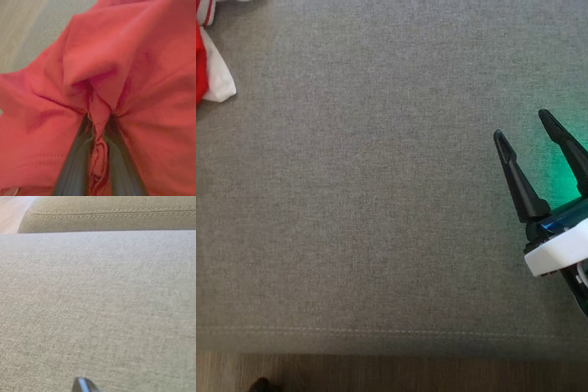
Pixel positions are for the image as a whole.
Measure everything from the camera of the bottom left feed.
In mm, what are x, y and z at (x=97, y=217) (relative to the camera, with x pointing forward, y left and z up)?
(493, 3, 108)

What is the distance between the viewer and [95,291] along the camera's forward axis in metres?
0.208

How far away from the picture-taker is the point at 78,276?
0.744 feet

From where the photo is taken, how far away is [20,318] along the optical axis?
18.2cm

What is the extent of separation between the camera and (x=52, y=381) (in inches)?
5.47

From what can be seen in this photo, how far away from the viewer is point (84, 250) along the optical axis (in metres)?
0.266

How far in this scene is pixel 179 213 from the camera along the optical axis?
46.7 cm

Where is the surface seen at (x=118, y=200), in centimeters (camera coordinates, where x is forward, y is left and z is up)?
(49.1, -2.6, 13.0)

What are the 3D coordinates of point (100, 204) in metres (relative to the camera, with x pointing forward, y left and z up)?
(0.496, -0.001, 0.128)

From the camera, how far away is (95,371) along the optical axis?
0.146m

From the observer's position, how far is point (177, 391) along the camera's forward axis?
0.135m

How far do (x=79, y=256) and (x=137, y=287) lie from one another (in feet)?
0.212

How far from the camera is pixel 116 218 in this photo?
0.488 m
